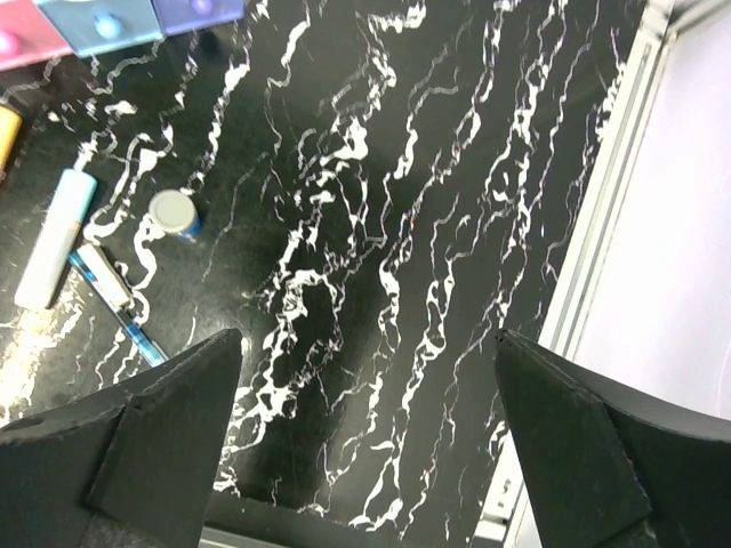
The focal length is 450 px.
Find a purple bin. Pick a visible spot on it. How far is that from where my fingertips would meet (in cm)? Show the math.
Where the fingertips would meet: at (364, 337), depth ≈ 14.9 cm
Purple bin: at (181, 16), depth ≈ 38.1 cm
Forward = object depth − fingertip depth = 38.1 − 14.9 = 23.2 cm
Right of the fingertips ≈ -16.1 cm
Down from the fingertips ≈ -24.5 cm
Straight-line distance = √(forward² + right² + down²) = √(23.2² + (-16.1)² + (-24.5)²) = 37.4 cm
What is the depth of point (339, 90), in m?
0.43
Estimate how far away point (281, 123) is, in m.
0.42
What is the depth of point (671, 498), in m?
0.06
